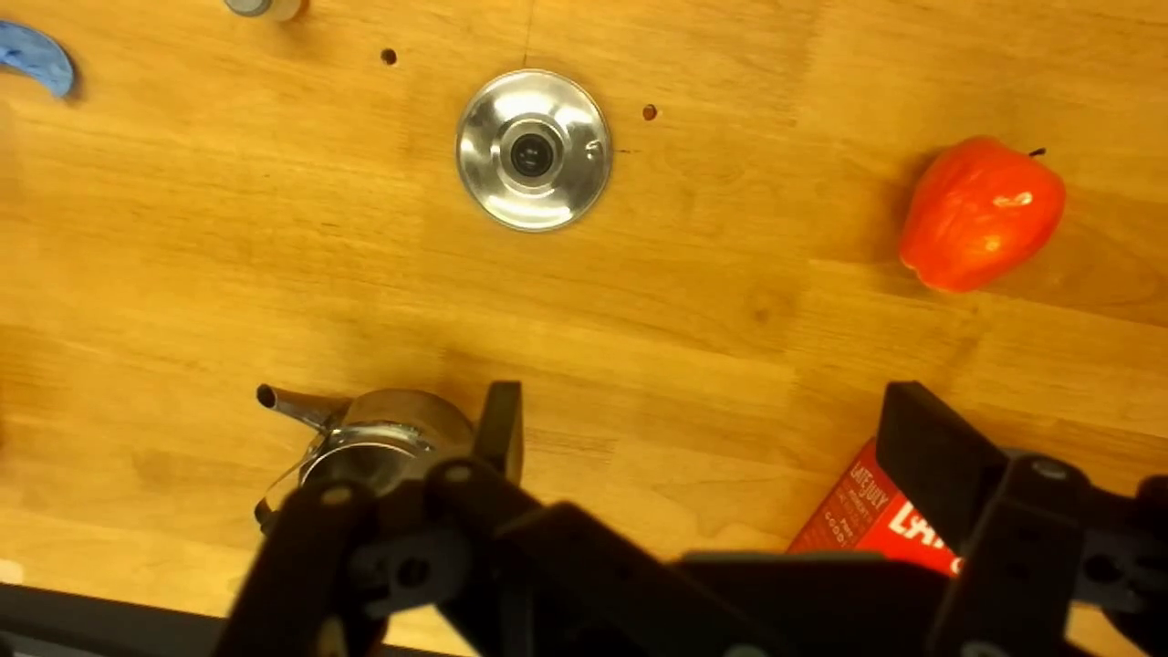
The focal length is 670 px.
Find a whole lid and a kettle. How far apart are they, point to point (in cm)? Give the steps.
Whole lid: at (533, 200), depth ≈ 40.7 cm
Kettle: at (415, 421), depth ≈ 42.4 cm
Offset across the image ≈ 15.6 cm
Depth offset = 42.4 - 40.7 = 1.7 cm
Distance = sqrt(offset across the image^2 + depth offset^2) = sqrt(15.6^2 + 1.7^2) = 15.7 cm
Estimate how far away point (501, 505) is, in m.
0.105
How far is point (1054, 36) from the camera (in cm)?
38.3
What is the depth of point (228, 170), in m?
0.422
